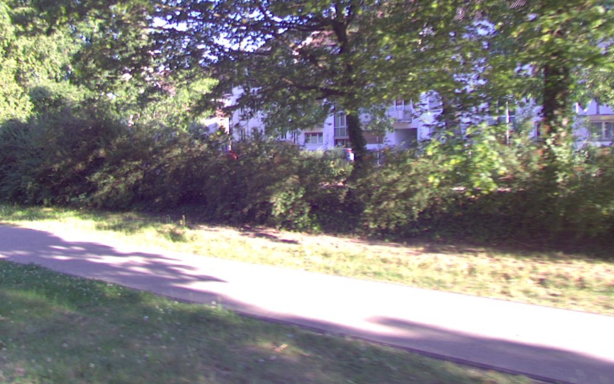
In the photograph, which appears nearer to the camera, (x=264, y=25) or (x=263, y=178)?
(x=263, y=178)

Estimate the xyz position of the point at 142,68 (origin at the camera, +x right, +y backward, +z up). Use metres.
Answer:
(-3.53, -12.18, 2.56)

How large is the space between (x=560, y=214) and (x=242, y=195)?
4.92 meters

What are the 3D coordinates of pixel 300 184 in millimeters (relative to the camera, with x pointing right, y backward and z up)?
(-132, -9767, 124)

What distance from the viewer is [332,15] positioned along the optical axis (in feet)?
35.1

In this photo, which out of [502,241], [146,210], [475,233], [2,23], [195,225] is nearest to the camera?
[502,241]

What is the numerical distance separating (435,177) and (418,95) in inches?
161

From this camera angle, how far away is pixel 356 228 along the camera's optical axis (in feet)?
29.3

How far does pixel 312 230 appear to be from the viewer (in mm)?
8821

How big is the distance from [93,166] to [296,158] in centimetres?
551

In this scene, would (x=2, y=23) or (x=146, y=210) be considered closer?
(x=146, y=210)

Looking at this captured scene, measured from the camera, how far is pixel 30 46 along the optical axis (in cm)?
3059

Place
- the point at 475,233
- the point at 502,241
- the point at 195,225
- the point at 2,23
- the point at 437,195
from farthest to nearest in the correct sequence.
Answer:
the point at 2,23 → the point at 195,225 → the point at 437,195 → the point at 475,233 → the point at 502,241

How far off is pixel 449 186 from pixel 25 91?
30.9m

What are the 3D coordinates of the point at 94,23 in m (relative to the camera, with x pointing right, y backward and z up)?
(-4.61, -12.14, 3.55)

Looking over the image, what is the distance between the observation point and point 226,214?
1040 cm

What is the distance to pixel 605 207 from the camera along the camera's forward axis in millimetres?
7385

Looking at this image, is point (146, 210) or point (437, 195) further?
point (146, 210)

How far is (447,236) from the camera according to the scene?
312 inches

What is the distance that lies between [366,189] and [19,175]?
9.48 metres

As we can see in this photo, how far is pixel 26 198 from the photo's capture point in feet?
46.0

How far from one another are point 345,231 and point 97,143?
6.25m

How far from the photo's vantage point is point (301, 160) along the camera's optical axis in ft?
31.2
